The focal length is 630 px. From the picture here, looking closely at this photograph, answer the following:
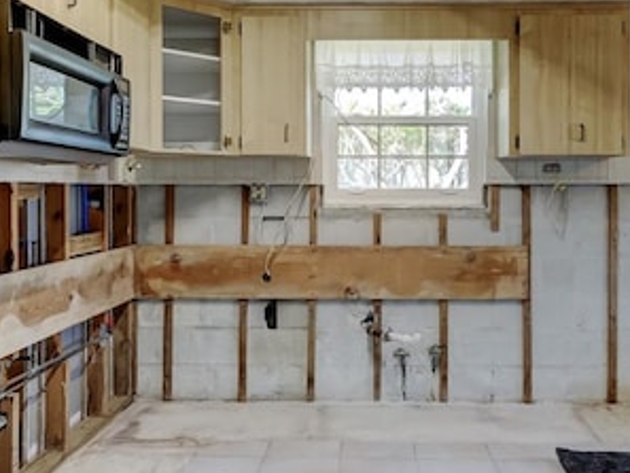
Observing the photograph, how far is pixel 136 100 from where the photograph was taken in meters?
2.80

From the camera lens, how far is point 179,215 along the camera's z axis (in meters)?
3.69

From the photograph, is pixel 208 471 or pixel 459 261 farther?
pixel 459 261

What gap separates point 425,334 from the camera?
3606 millimetres

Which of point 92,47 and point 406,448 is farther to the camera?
point 406,448

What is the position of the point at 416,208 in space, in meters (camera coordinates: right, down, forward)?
(0.59, -0.16, 3.58)

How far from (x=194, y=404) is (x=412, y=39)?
2362 mm

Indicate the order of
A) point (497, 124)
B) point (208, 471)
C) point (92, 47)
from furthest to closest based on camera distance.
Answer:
1. point (497, 124)
2. point (208, 471)
3. point (92, 47)

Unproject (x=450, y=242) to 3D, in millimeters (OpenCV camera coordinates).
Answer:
(781, 32, 3570)

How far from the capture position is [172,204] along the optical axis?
369cm

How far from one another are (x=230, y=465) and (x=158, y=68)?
1854 millimetres

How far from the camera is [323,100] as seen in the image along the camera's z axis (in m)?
3.60

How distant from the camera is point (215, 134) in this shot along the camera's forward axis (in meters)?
3.29

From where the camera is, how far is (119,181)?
11.0ft

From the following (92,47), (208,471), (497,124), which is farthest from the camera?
(497,124)

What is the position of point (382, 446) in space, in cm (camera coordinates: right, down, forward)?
(33, 99, 303)

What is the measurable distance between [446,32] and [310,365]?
2.00 m

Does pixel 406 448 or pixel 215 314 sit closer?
pixel 406 448

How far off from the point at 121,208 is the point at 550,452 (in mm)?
2581

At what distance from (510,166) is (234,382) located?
6.61 feet

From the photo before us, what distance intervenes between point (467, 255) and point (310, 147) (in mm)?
1079

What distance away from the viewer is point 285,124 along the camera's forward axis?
3.25 metres

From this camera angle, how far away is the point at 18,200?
8.27 feet
